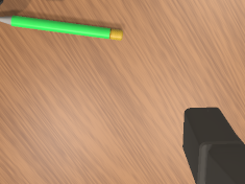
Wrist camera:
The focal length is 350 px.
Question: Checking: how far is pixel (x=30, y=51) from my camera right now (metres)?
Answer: Approx. 0.296 metres

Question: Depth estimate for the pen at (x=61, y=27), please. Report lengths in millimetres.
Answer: Approx. 279 millimetres

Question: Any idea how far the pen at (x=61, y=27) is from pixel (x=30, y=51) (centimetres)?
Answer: Approx. 3.8 centimetres

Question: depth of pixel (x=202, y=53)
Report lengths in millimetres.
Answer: Approx. 298 millimetres

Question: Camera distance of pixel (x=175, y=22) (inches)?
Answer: Approx. 11.3 inches

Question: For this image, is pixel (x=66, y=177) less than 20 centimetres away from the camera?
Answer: No

